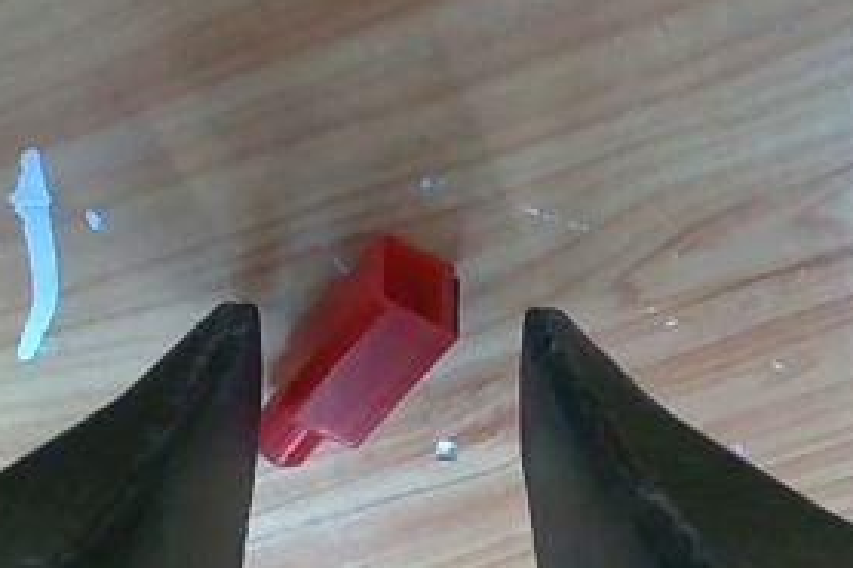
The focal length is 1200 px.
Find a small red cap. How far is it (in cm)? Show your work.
Location: (385, 323)
Opposite edges: (310, 318), (400, 397)
Apparent size = √((400 - 310)² + (397 - 318)²) = 120 px
Real size ≈ 1.5 cm
Distance from the camera = focal length · real size / apparent size = 1200 · 1.5 / 120 = 15.0 cm
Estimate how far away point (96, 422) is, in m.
0.105
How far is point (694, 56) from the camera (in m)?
0.134
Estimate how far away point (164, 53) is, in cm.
13.4
